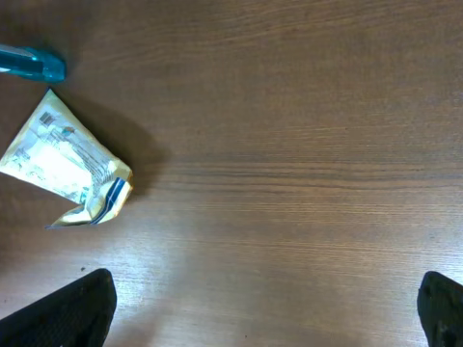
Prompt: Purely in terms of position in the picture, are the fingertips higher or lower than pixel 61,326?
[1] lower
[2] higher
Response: [2] higher

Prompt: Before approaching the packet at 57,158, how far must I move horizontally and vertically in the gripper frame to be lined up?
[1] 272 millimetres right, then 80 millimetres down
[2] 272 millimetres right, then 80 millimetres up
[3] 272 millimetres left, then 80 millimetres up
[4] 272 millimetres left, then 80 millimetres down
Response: [4] 272 millimetres left, then 80 millimetres down

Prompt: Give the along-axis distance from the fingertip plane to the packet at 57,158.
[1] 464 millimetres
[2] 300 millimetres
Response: [2] 300 millimetres

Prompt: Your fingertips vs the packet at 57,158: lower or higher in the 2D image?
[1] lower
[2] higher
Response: [1] lower

